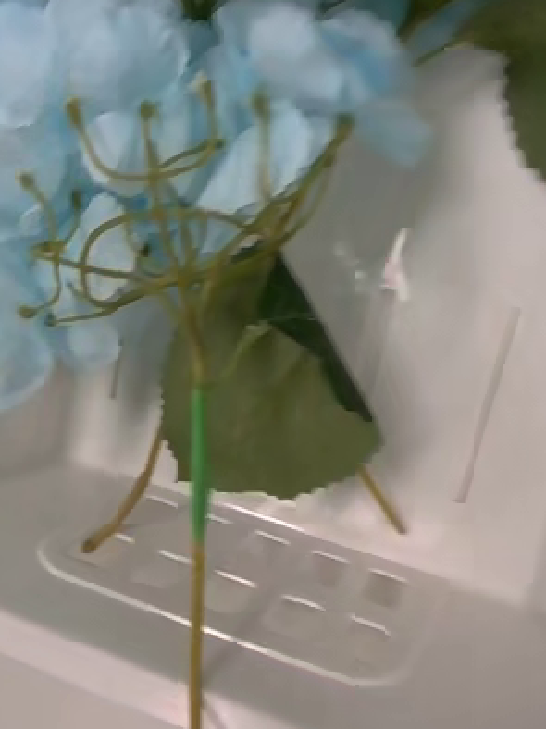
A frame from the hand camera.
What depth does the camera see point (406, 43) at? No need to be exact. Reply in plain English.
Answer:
Relative to the camera, point (406, 43) sits at a depth of 11 inches.
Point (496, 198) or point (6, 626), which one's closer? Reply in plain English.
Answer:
Of point (6, 626) and point (496, 198), the lower depth value goes to point (6, 626).
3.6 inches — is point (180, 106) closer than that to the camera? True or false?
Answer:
False.
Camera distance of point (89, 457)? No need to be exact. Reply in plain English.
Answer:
The image puts point (89, 457) at a depth of 13 inches.
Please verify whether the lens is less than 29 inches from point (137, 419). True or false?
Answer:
True.
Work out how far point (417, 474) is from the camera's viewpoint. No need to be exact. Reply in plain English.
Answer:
Seen from the camera, point (417, 474) lies at a depth of 11 inches.
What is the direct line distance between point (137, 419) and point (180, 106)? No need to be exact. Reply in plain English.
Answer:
The straight-line distance between point (137, 419) and point (180, 106) is 6 inches.
